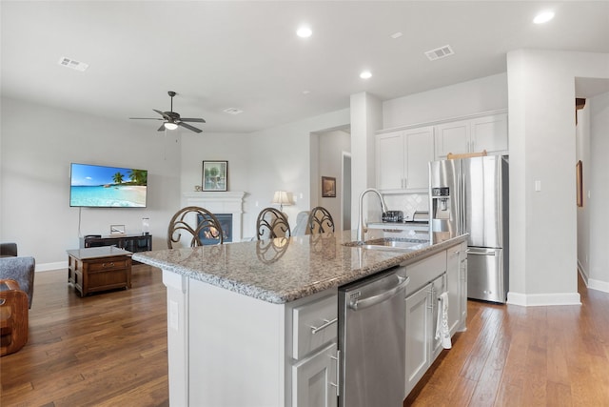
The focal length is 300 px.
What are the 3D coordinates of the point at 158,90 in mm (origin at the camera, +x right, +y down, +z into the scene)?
(-2206, -1710, 4543)

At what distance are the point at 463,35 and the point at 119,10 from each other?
3.33 meters

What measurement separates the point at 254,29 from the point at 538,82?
3170 mm

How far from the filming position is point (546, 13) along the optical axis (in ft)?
9.07

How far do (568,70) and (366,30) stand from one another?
2.39m

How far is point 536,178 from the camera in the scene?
3348 mm

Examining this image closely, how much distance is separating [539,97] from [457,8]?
1.55 m

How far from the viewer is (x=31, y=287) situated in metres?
2.54

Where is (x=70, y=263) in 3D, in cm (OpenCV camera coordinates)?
(-322, 83, 414)

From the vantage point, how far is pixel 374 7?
2.66m

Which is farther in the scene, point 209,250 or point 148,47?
point 148,47

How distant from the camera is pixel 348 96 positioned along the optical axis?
4.89 m

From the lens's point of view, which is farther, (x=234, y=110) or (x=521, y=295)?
(x=234, y=110)

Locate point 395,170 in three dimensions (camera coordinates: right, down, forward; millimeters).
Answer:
(1417, -519, 4691)

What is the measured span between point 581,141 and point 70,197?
8758mm

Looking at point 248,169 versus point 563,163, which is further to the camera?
point 248,169

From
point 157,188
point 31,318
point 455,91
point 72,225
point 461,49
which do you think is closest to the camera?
point 31,318

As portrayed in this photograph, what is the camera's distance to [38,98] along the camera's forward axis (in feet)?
16.0

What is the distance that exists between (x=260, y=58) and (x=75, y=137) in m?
4.19

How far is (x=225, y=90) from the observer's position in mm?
4617

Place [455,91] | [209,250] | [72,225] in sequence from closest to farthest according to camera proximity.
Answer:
[209,250] < [455,91] < [72,225]

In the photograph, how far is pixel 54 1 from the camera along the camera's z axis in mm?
2549

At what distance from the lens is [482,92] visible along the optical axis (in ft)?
13.7
